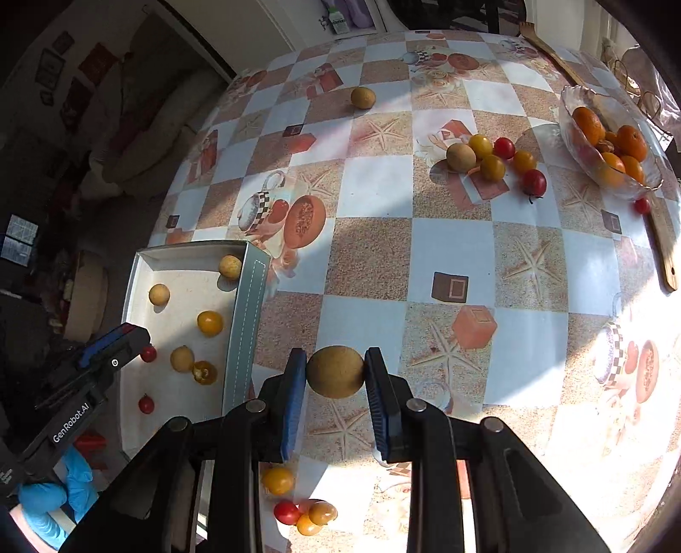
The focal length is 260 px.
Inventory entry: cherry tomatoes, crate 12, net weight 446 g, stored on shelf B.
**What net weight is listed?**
The listed net weight is 446 g.

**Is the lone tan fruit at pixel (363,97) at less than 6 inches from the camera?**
no

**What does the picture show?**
A robot gripper holds a round tan item over a table with a checkered, seashore-patterned cloth, with small tomatoes, a shallow box and a clear bowl of orange fruit around it.

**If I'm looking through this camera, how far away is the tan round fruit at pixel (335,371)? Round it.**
4 inches

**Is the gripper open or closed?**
It is partly open, with its fingers closed around a round tan item.

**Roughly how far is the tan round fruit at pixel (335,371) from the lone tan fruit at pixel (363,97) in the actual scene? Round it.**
10 inches

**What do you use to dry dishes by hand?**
A dish towel

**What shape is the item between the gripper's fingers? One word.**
Round

